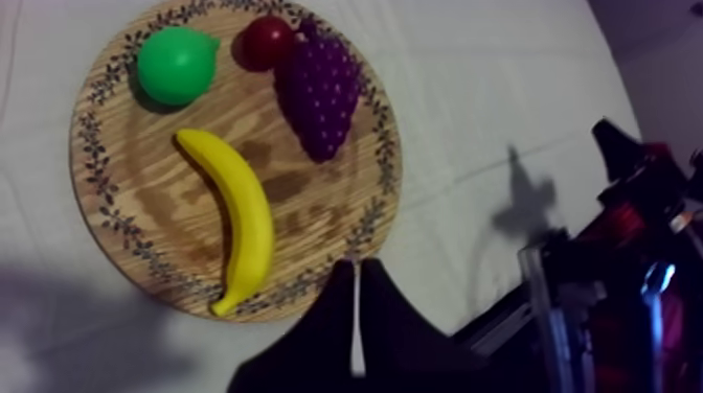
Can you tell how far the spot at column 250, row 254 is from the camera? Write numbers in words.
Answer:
twelve inches
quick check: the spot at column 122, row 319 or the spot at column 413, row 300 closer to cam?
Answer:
the spot at column 122, row 319
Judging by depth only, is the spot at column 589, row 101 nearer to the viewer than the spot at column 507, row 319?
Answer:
nope
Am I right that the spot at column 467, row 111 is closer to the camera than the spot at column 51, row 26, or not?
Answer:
nope
